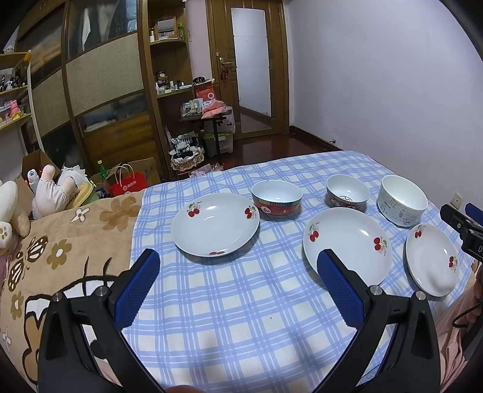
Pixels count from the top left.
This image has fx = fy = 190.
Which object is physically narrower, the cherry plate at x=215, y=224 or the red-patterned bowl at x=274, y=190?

The red-patterned bowl.

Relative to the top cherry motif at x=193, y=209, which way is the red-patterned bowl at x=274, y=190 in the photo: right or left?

Right.

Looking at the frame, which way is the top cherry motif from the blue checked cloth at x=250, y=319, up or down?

Up.

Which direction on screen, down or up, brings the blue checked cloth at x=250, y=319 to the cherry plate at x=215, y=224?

Up.

